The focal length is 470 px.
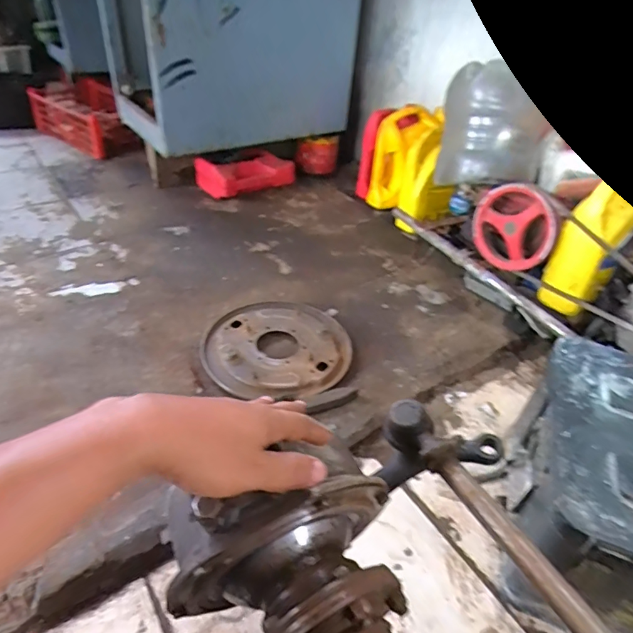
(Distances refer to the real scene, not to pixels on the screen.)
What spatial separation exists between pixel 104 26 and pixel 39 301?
21.70 inches

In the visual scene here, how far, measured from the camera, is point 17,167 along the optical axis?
122.9 cm

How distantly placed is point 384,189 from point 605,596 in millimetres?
1038

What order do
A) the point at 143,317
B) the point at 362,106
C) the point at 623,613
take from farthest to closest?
the point at 362,106
the point at 143,317
the point at 623,613

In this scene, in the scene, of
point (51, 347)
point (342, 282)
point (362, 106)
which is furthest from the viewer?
point (362, 106)

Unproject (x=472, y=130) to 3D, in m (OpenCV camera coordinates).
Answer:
(0.330, -0.395, 1.005)

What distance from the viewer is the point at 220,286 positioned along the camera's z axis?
1094 mm

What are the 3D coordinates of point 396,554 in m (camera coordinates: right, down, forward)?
(0.117, 0.349, 0.694)

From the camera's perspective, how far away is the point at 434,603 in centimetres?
65.2

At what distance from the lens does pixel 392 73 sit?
1315 millimetres

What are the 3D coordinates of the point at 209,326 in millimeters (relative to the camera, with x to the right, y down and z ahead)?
(-226, 22, 999)

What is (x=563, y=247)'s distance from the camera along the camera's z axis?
0.93m

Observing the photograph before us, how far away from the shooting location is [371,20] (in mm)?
1173

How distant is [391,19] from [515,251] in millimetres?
681

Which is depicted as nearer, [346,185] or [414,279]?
[414,279]

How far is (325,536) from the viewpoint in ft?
1.22

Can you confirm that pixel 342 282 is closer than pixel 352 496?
No

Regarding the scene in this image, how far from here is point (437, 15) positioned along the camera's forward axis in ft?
3.76

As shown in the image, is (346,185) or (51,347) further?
(346,185)

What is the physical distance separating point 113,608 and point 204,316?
557 mm

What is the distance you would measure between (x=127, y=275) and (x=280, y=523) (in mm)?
880

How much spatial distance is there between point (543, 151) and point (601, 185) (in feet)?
0.79

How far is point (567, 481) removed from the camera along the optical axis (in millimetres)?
573
